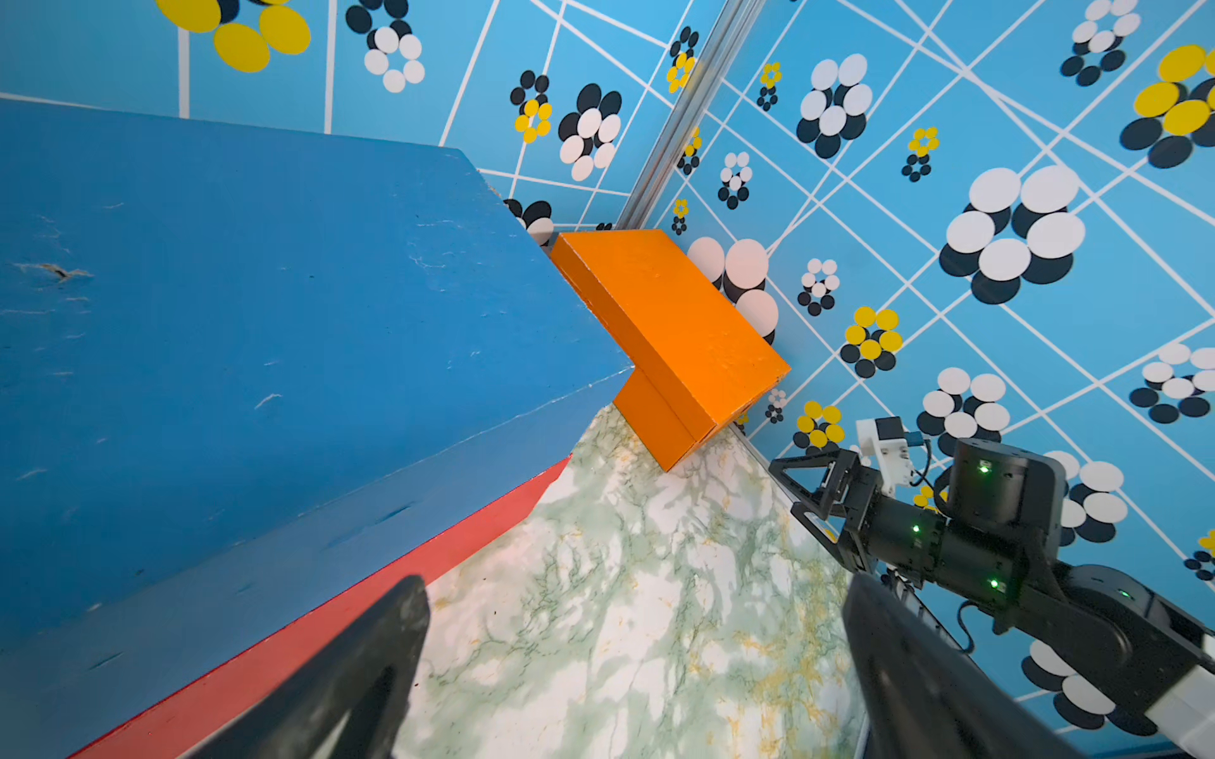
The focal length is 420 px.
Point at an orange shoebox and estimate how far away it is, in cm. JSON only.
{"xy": [706, 365], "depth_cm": 58.2}
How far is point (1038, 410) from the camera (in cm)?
53.2
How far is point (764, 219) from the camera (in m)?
0.696
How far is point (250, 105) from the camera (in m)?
0.363
